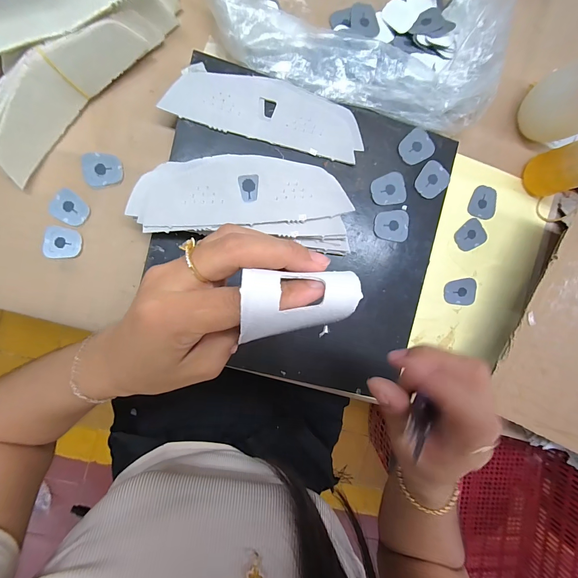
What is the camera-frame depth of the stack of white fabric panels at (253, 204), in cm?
28.3
